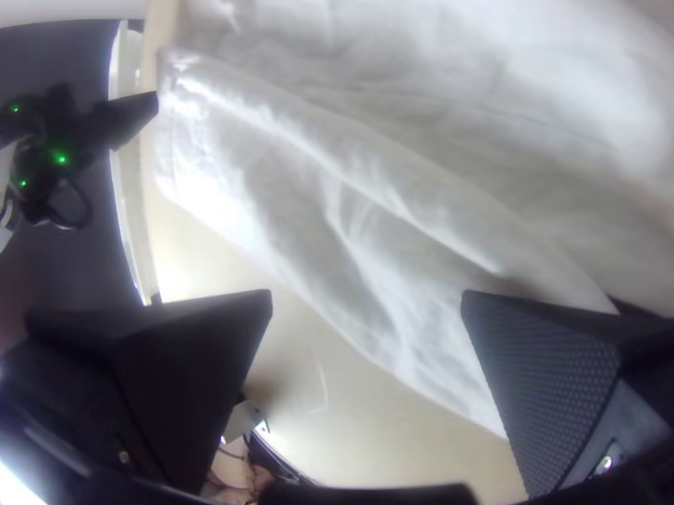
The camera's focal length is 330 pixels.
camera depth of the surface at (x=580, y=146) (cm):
9
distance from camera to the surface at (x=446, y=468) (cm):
19
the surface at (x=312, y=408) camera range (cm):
28
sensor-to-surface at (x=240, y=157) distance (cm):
20
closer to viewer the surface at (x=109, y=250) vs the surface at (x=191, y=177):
surface at (x=191, y=177)
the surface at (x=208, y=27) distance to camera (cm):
24
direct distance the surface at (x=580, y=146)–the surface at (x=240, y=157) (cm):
19
